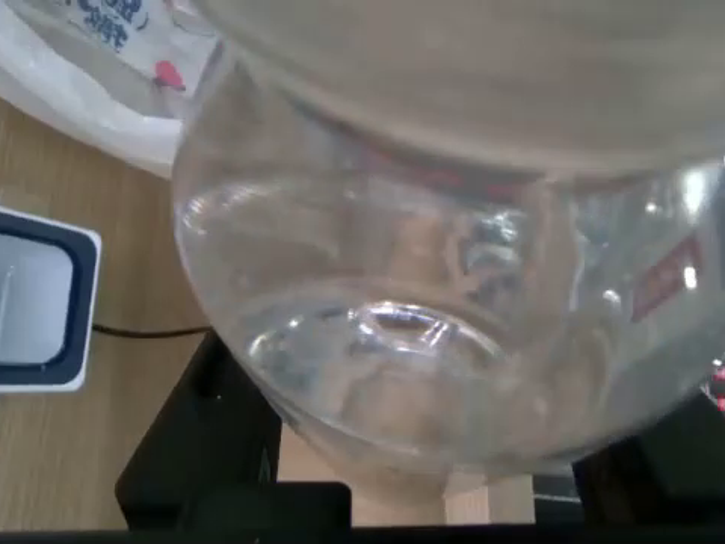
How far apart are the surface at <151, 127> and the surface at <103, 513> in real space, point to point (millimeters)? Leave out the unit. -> 285
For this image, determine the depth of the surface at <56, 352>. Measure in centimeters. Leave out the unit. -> 32.4
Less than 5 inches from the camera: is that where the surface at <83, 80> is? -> no
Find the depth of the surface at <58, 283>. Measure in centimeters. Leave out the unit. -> 32.6
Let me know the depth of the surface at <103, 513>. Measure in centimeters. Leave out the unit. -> 35.1
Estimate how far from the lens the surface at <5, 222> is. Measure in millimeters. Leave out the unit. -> 299
